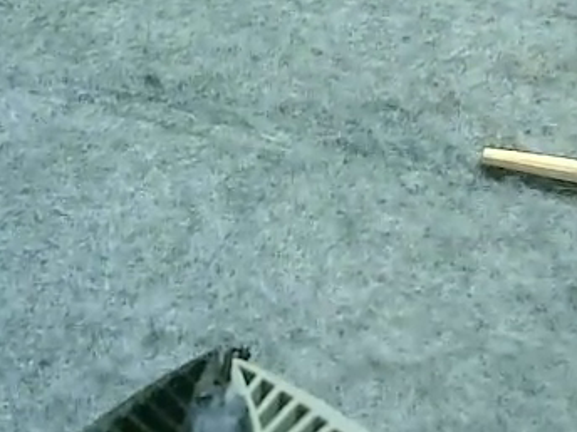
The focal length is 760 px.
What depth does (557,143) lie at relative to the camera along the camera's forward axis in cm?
20.1

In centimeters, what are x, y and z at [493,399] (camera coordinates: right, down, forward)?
(4.5, 4.1, 16.7)

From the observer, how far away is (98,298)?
188mm

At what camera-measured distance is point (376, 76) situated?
0.715 ft

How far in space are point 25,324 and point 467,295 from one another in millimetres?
109

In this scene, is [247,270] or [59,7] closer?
[247,270]

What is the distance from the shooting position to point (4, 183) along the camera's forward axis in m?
0.210

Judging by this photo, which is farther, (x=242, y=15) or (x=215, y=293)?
(x=242, y=15)

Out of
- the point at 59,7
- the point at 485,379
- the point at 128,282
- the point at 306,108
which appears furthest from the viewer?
the point at 59,7

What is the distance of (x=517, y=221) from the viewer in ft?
0.624

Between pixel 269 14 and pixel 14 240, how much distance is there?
102mm

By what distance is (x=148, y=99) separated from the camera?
0.221 m

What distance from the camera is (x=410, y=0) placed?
232 millimetres

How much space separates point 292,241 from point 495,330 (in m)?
0.053

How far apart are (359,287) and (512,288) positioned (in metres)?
0.036

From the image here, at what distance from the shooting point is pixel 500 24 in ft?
0.736

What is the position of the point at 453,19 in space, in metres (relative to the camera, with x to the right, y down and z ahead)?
(0.048, -0.057, 0.227)

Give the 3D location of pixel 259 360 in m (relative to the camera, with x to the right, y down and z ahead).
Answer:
(-0.007, 0.034, 0.176)

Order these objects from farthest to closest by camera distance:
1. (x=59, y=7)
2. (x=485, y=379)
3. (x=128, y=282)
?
(x=59, y=7) > (x=128, y=282) > (x=485, y=379)

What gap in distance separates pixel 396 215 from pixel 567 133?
0.167 ft

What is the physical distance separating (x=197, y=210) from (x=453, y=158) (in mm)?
69

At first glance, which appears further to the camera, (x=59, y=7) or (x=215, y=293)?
(x=59, y=7)

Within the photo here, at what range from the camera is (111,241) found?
0.645 ft
